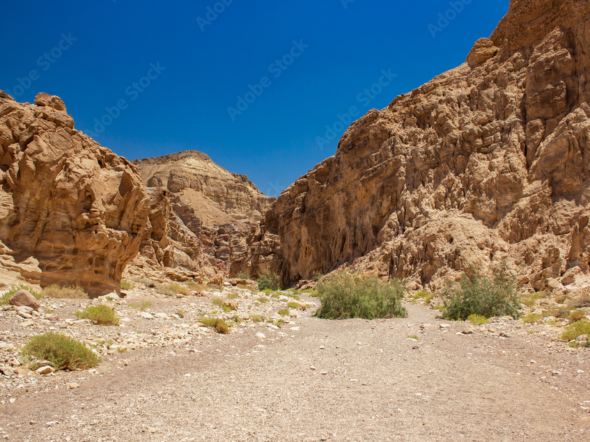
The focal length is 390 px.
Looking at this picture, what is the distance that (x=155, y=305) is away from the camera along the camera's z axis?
13.1 meters

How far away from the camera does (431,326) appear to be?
12267mm

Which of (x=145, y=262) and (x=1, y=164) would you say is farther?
(x=145, y=262)

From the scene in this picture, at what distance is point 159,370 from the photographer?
7.02 metres

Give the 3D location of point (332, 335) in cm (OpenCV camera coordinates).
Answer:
(110, 331, 1116)

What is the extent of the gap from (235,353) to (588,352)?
289 inches

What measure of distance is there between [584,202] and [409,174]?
12754mm

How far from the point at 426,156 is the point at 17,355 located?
2717 cm

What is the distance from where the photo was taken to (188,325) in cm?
1080

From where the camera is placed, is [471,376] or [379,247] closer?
[471,376]

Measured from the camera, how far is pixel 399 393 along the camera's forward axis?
19.2 ft

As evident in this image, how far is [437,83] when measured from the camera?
99.3ft

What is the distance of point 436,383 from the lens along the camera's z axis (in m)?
6.37

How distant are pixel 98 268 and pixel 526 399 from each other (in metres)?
13.1

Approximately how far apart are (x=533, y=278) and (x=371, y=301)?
909 centimetres

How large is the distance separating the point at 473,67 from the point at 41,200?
1151 inches

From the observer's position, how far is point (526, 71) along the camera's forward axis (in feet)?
78.5

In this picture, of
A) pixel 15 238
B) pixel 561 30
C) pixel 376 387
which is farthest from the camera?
pixel 561 30

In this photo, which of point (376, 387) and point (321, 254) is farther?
point (321, 254)

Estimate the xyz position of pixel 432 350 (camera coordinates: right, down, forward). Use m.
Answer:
(3.22, 3.04, 8.94)

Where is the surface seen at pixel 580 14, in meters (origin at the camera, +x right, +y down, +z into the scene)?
(16.34, -11.79, 21.46)

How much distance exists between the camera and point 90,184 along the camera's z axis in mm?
13509

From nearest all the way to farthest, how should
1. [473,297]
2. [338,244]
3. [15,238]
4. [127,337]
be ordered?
1. [127,337]
2. [15,238]
3. [473,297]
4. [338,244]
